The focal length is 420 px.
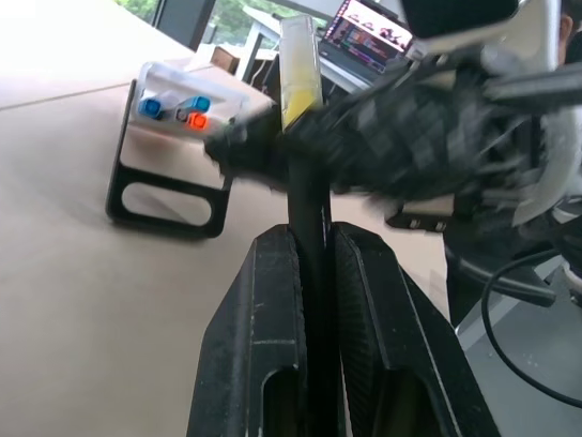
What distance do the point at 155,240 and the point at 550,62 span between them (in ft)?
0.722

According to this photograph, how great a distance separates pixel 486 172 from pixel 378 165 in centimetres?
4.5

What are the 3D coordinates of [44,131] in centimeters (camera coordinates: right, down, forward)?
(-17.5, -6.2, 29.2)

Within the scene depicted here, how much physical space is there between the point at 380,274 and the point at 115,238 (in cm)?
21.2

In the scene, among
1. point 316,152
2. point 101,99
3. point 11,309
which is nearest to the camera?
point 316,152

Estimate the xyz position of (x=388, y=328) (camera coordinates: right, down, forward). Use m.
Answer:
(0.014, 0.016, 0.062)

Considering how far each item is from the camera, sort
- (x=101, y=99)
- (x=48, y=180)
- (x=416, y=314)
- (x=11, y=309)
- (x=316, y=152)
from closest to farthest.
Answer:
(x=416, y=314), (x=316, y=152), (x=11, y=309), (x=48, y=180), (x=101, y=99)

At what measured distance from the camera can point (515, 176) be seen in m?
0.130

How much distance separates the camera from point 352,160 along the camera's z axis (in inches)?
3.89

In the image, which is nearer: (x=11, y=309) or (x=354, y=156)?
(x=354, y=156)

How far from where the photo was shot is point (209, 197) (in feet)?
0.908

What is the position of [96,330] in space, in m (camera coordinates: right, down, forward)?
(-0.090, 0.052, 0.193)

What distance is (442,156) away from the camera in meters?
0.102

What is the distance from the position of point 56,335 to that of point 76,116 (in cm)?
20.8

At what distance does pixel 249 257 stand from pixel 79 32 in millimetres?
499

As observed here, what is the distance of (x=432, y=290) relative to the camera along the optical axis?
38.4cm

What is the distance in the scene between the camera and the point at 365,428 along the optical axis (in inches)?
2.48

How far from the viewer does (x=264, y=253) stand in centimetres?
7.8

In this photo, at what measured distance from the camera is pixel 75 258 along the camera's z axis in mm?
220

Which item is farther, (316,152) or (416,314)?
(316,152)

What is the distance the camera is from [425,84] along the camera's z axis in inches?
4.31

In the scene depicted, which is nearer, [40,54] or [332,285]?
[332,285]

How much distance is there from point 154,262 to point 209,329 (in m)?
0.194
